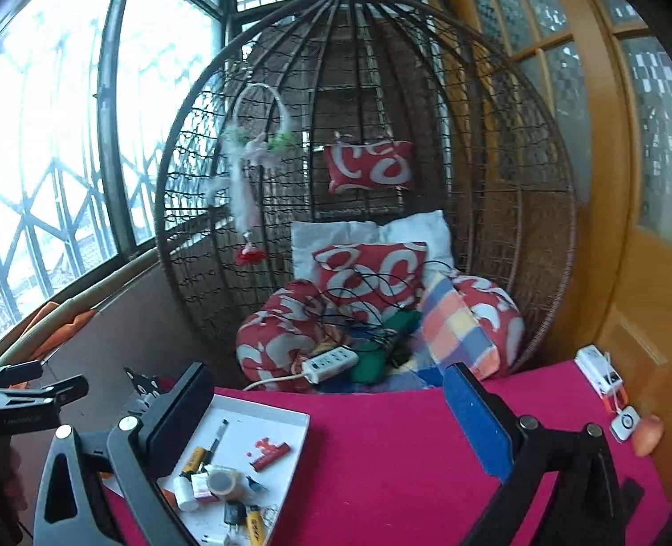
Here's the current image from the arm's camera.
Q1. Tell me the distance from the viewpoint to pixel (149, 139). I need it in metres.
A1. approximately 0.821 metres

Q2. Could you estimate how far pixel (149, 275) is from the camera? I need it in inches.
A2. approximately 25.0 inches

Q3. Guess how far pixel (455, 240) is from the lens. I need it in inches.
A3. approximately 35.6 inches

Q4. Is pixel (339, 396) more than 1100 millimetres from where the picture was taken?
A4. no

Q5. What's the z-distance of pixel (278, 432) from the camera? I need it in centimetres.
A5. approximately 45.1 centimetres

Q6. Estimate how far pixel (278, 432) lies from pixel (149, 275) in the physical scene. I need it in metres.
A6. approximately 0.541 metres

